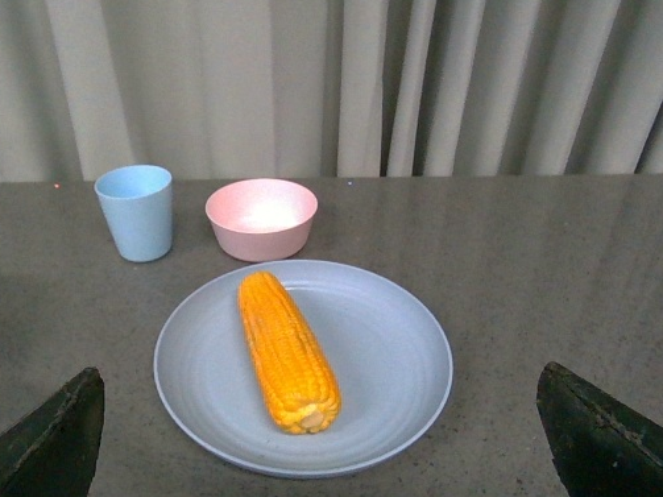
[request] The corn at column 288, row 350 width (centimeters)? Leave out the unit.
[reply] 5
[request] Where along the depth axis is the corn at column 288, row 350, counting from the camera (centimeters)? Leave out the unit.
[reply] 37
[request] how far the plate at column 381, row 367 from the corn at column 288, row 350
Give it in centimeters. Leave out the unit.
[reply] 9
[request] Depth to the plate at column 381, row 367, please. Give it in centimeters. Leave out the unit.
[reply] 42
